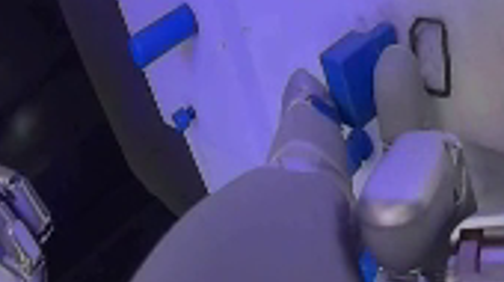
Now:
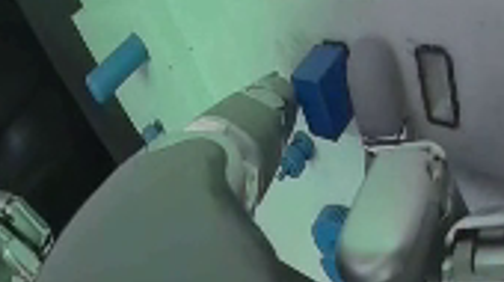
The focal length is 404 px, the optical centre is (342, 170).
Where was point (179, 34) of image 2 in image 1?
[236, 10]
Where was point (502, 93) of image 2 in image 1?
out of view
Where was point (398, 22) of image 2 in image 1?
out of view
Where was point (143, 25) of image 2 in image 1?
out of view
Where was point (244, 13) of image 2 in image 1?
out of view
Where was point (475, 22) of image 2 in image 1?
out of view
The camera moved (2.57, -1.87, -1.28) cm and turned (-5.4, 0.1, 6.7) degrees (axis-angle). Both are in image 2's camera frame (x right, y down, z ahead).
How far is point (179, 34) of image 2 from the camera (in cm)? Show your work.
Same point in image 1: (236, 10)
Lens distortion: too large to triangulate
Depth by eye ~ 20.7 cm
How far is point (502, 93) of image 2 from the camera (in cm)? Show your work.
Same point in image 1: out of view, so can't triangulate
Depth by eye ~ 10.8 cm
